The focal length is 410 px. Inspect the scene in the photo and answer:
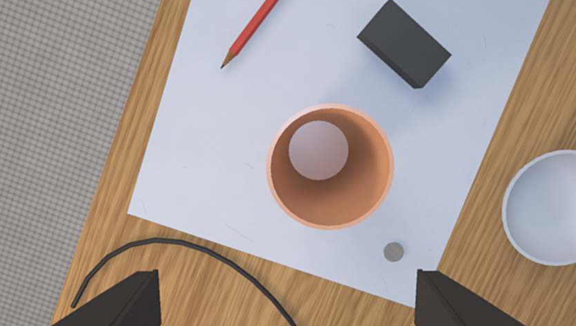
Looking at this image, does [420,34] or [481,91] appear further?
[481,91]

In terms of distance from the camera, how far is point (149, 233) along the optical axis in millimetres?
374

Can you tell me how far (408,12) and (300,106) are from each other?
4.72 inches

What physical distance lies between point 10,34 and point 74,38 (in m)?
0.176

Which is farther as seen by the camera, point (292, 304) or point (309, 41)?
point (292, 304)

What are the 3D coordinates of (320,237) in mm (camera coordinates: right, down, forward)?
(30, 68, 375)

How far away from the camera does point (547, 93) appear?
0.357m

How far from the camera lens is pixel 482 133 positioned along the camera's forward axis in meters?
0.362

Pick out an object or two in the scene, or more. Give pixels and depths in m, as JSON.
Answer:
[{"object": "pencil", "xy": [250, 28], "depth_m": 0.340}, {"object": "bowl", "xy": [546, 209], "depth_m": 0.369}, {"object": "block", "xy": [403, 45], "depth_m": 0.328}, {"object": "cup", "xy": [329, 166], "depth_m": 0.361}, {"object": "coin", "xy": [393, 252], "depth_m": 0.376}]

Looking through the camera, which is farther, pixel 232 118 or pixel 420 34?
pixel 232 118

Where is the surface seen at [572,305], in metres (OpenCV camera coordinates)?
(0.268, 0.134, 0.387)

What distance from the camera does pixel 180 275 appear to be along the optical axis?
381mm

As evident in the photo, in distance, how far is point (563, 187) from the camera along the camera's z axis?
366mm

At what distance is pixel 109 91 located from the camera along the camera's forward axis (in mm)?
1147

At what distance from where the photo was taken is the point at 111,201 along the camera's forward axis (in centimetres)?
37.0

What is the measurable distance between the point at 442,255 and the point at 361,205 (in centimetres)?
14.5

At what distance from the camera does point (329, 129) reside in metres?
0.357

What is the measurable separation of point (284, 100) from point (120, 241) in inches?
7.78
